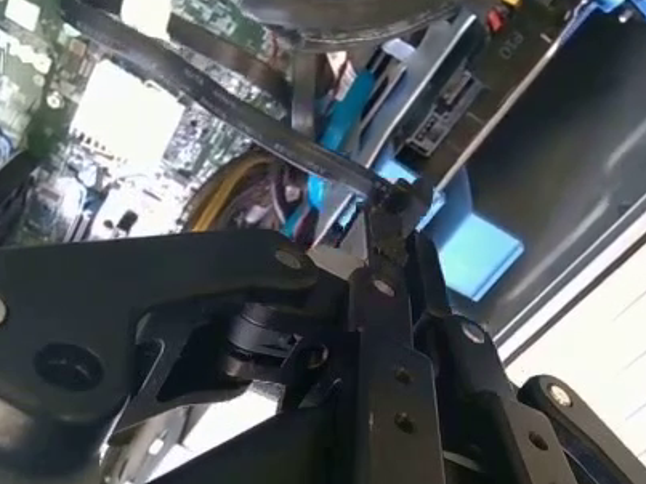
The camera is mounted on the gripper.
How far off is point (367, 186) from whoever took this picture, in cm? about 15.3 centimeters
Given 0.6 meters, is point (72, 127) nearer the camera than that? yes
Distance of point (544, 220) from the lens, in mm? about 218 millimeters
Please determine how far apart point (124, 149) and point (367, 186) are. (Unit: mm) about 212 millimeters
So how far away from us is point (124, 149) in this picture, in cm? about 33.1 centimeters
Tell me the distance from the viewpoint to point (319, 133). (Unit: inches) about 9.1 inches
